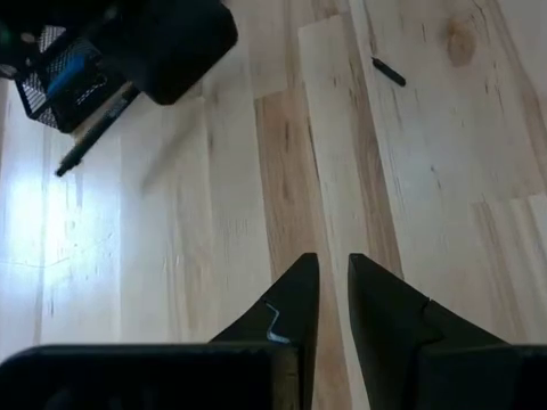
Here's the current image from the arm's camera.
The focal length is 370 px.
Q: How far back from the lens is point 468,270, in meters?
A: about 0.205 m
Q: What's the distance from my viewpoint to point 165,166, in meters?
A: about 0.317 m
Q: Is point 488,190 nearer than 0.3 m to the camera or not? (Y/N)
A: Y
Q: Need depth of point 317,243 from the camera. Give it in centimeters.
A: about 24.7 cm
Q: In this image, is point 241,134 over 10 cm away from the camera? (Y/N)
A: Y
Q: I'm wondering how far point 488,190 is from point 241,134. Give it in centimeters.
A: about 18.0 cm
